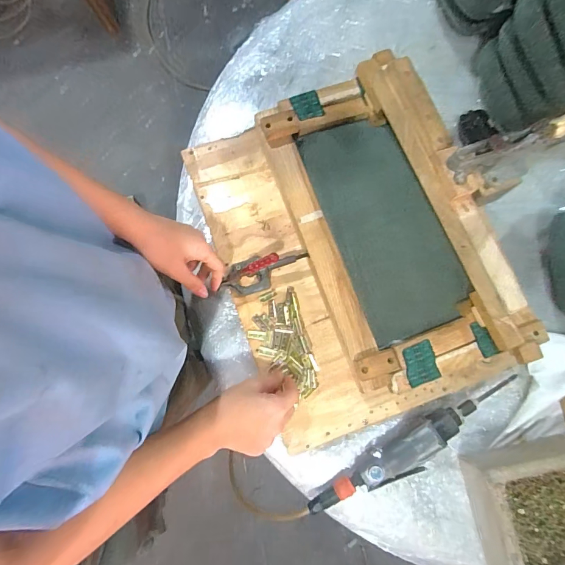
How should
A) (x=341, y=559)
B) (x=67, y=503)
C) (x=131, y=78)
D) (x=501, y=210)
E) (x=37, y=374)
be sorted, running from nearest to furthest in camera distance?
(x=37, y=374)
(x=67, y=503)
(x=501, y=210)
(x=341, y=559)
(x=131, y=78)

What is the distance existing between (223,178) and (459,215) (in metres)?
0.380

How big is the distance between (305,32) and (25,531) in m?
0.843

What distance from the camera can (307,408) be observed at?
1.858 ft

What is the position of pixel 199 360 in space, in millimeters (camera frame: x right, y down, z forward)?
(-141, 132, 622)

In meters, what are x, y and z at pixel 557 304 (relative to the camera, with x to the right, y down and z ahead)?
(0.459, 0.037, 0.615)

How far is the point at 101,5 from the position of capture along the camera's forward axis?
1.657 m

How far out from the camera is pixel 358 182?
22.84 inches

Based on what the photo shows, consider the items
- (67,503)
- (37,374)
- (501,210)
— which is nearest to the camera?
(37,374)

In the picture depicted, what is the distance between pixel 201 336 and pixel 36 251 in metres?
0.392

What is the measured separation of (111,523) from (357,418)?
1.158ft

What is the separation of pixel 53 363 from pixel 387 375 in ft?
1.426

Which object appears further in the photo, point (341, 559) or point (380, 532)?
point (341, 559)

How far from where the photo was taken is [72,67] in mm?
1635

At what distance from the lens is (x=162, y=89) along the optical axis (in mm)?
1606

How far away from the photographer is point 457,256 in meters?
0.536

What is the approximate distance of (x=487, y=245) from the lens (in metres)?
0.501

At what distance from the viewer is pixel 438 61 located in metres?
0.696

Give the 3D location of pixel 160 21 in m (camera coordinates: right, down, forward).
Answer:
(-0.561, -1.197, 1.691)

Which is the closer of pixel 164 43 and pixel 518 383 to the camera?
pixel 518 383

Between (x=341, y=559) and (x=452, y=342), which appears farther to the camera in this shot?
(x=341, y=559)

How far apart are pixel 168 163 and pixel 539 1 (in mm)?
1352

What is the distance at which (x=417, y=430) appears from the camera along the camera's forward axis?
54.2 centimetres
